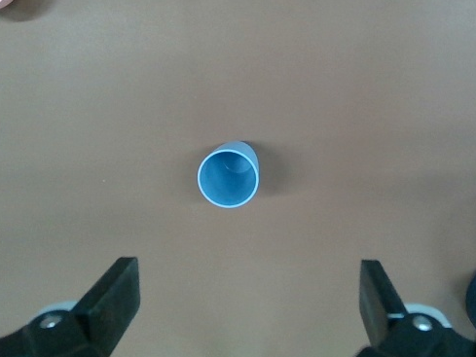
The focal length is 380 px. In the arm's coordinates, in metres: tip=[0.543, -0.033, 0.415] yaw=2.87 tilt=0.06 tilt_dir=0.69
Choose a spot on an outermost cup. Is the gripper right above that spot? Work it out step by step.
Outermost cup: at (229, 178)
Spot straight below the gripper: (277, 126)
Offset right in the image ≈ -0.072 m
Offset up in the image ≈ -0.076 m
Image right, in the arm's axes = (cos(yaw), sin(yaw)) = (cos(2.87), sin(2.87)) = (-0.963, 0.268)
Image up, in the arm's axes = (-sin(yaw), cos(yaw)) = (-0.268, -0.963)
Move = offset right * image right + offset up * image up = -0.072 * (-0.963, 0.268) + (-0.076) * (-0.268, -0.963) = (0.090, 0.054) m
Goal = tip + move = (0.543, -0.033) + (0.090, 0.054) = (0.633, 0.021) m
Length of the move = sqrt(0.090^2 + 0.054^2) = 0.105 m
Lined up (within 0.02 m)? 0.105 >= 0.02, so no
